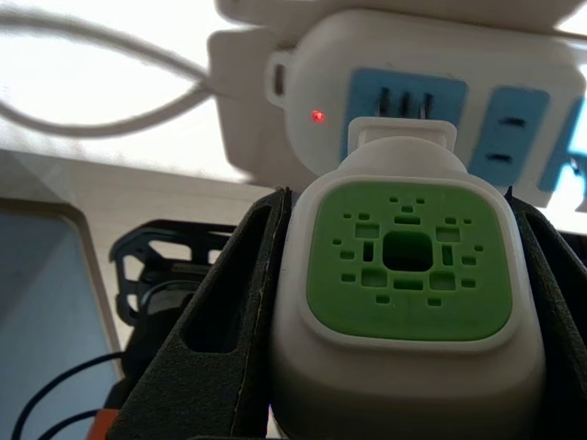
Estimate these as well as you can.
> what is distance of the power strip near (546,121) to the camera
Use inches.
about 6.0 inches
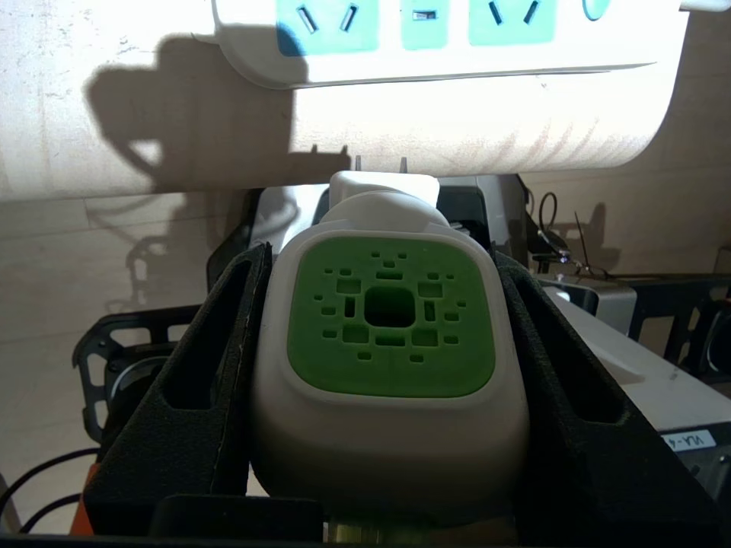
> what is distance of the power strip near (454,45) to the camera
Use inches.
about 7.6 inches
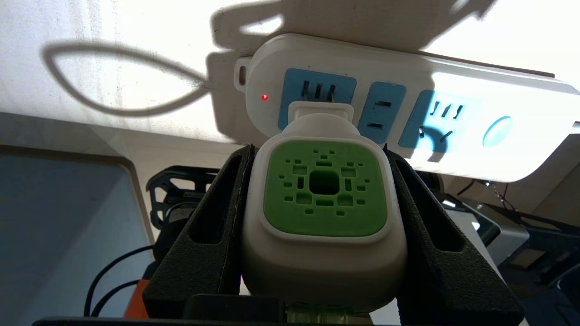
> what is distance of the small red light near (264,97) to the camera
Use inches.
about 6.3 inches
